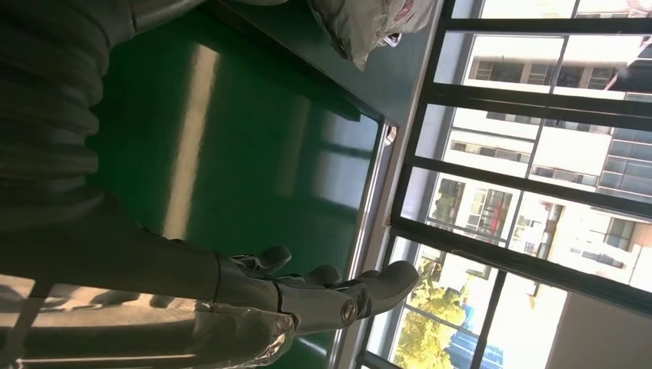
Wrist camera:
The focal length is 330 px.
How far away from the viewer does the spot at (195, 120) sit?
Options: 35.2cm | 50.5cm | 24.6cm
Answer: 35.2cm
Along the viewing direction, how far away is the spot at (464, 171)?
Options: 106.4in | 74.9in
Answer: 106.4in
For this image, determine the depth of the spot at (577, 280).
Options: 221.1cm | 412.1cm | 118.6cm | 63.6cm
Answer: 221.1cm
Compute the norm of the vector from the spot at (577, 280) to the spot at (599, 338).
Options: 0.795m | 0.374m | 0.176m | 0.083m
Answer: 0.374m
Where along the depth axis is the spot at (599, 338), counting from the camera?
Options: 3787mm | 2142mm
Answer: 2142mm
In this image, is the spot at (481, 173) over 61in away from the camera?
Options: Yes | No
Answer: Yes
